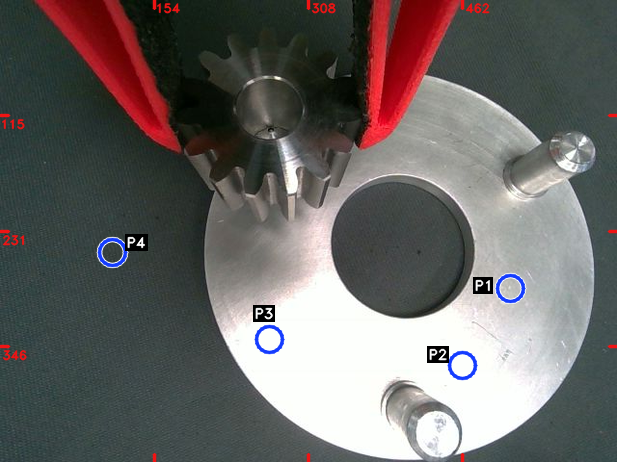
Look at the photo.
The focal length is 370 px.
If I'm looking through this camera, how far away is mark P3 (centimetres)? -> 11.8
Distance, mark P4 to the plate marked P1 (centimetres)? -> 13.7
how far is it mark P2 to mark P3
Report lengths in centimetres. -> 6.2
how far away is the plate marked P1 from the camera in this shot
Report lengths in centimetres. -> 12.4
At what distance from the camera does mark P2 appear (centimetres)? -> 11.8
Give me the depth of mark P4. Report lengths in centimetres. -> 13.0
